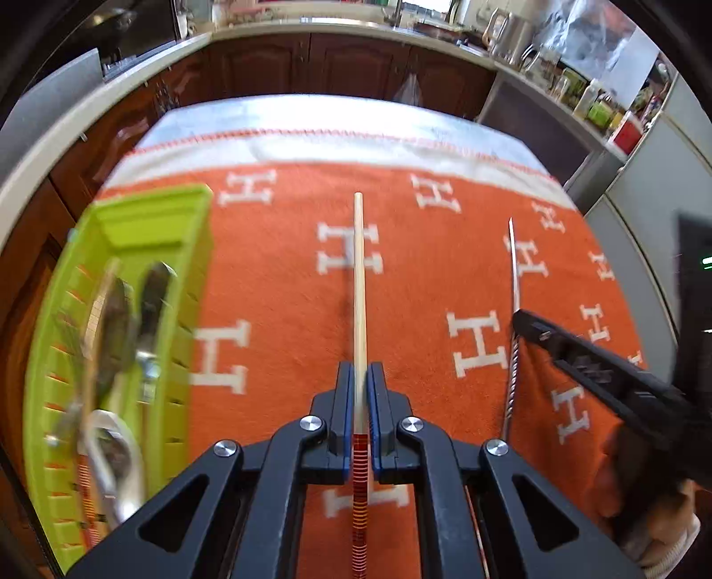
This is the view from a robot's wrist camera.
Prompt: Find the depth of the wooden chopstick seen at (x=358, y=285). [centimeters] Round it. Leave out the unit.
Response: 15

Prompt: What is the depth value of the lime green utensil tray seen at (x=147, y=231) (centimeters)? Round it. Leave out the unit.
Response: 16

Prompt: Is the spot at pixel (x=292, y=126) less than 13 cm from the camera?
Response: No.

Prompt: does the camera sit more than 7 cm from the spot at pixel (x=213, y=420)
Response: Yes.

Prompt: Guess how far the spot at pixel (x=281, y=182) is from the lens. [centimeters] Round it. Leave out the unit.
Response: 22

